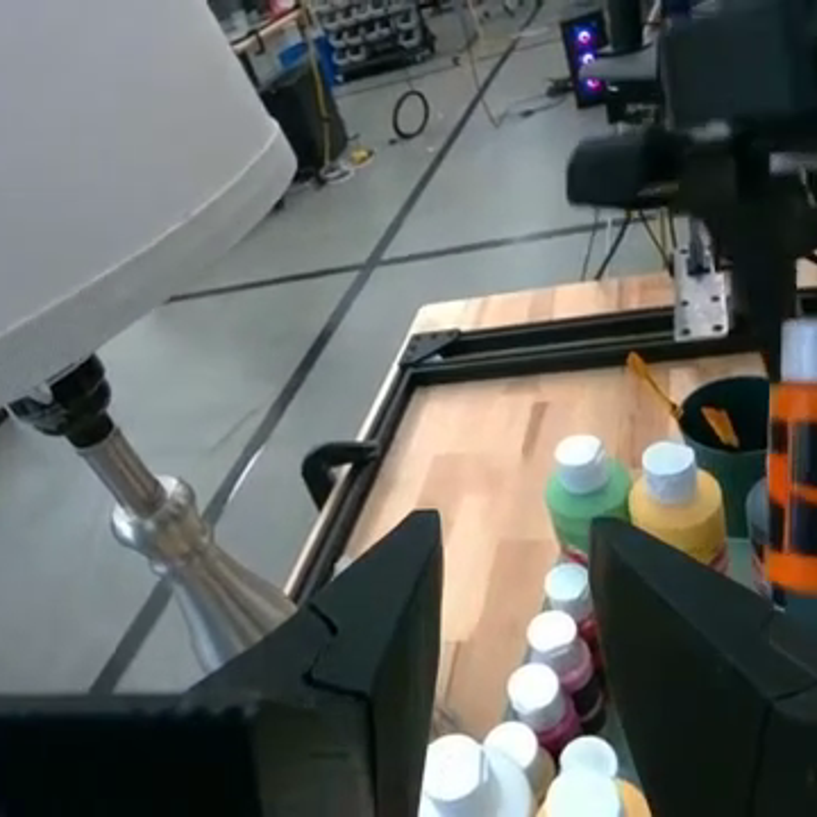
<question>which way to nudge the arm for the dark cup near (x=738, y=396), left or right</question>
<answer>right</answer>
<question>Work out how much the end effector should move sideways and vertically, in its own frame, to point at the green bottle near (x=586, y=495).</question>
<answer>right 6.6 cm; down 12.7 cm</answer>
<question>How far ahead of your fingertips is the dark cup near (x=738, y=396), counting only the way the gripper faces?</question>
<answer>38.5 cm</answer>
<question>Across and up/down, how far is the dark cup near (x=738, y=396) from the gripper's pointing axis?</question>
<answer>right 18.8 cm; down 10.5 cm</answer>
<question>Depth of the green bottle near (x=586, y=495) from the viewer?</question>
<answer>41.1 cm</answer>
